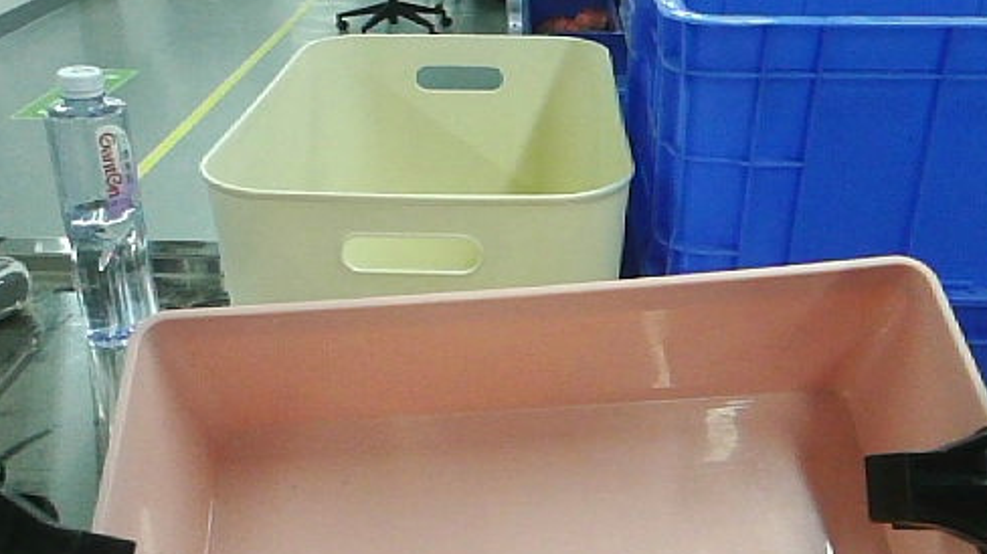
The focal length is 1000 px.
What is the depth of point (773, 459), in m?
0.461
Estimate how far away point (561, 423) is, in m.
0.475
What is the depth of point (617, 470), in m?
0.460
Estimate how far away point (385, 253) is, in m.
0.941
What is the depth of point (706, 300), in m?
0.407
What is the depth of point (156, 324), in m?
0.398
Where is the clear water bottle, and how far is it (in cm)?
(102, 182), 78.5 cm
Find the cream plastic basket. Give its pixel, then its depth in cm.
(332, 166), 88.1 cm
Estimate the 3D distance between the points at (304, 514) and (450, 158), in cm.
50.1
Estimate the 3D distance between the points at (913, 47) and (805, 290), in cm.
19.4
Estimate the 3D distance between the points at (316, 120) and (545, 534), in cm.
51.7
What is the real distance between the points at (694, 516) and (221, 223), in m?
0.306
